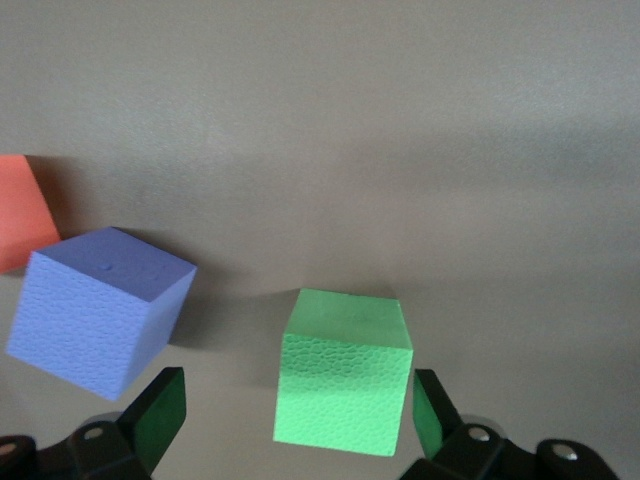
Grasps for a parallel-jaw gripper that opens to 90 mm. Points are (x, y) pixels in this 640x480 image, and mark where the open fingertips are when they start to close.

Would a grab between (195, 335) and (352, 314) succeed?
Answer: No

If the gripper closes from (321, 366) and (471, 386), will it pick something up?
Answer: No

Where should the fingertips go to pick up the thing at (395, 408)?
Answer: [[267, 353], [417, 373]]

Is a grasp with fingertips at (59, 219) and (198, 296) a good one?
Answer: Yes

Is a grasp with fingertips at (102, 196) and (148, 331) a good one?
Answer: No

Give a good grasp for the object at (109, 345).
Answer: [[97, 227], [144, 376]]

